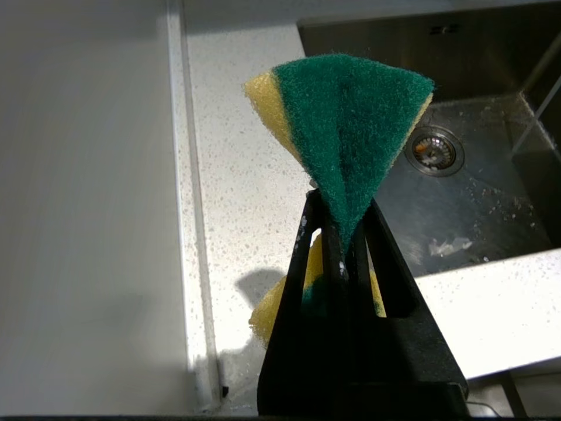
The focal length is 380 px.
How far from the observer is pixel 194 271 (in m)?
0.306

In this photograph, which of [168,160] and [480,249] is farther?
[480,249]

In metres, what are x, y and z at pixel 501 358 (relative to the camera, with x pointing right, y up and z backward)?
(0.190, -0.127, -0.308)

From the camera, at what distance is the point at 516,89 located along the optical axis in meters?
0.719

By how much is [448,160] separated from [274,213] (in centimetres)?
44.5

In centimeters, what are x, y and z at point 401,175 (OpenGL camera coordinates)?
(21.9, 6.3, -66.7)

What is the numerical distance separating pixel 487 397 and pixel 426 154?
30.04 inches

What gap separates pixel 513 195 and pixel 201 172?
541mm

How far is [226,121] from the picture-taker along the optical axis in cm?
42.4

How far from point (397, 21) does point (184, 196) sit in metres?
0.441

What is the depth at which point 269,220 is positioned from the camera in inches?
14.49

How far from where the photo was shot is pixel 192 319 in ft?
0.974

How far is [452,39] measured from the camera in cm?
60.1

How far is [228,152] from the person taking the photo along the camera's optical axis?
404mm

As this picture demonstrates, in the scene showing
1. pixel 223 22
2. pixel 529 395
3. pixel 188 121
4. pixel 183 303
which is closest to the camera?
pixel 183 303

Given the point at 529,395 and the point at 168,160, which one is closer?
the point at 168,160

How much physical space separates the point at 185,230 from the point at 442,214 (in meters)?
0.461

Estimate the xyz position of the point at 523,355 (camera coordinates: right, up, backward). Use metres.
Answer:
(0.211, -0.126, -0.308)

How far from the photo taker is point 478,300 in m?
0.331

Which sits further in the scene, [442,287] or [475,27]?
[475,27]

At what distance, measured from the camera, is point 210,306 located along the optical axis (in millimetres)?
325

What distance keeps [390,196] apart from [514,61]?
340 millimetres

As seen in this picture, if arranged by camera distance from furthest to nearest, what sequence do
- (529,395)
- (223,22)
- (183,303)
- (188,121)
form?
1. (529,395)
2. (223,22)
3. (188,121)
4. (183,303)
